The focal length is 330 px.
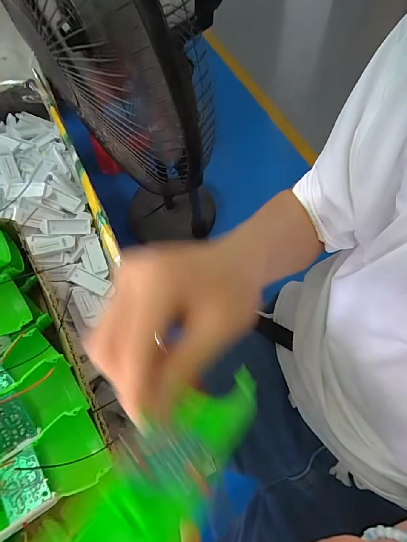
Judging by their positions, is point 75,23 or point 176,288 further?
point 75,23

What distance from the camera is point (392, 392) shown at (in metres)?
0.326

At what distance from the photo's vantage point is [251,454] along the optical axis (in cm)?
49.8

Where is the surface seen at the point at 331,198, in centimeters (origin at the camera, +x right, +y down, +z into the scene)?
(10.9, -6.2, 28.3)

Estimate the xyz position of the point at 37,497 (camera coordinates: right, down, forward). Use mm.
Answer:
(-104, 142, 207)

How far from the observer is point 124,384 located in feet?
0.519

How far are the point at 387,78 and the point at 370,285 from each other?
154 mm

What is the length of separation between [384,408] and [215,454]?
0.898ft

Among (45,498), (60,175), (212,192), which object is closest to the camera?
(45,498)

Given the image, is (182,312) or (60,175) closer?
(182,312)

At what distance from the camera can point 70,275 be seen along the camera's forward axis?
0.394 m

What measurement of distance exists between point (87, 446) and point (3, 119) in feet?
1.604

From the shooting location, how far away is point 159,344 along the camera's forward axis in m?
0.161

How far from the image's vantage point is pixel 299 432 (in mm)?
437

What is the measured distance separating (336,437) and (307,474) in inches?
3.28

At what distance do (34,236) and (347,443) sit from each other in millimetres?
440

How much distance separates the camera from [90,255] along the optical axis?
40.8 cm

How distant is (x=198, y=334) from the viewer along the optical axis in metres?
0.169

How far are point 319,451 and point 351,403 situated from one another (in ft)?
0.328

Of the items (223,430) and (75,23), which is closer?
(223,430)

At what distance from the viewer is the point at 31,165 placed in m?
0.450

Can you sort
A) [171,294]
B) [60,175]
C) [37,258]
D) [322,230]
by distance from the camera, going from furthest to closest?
[60,175], [37,258], [322,230], [171,294]

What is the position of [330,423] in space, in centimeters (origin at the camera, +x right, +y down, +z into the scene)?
(14.9, 18.0, 38.9)
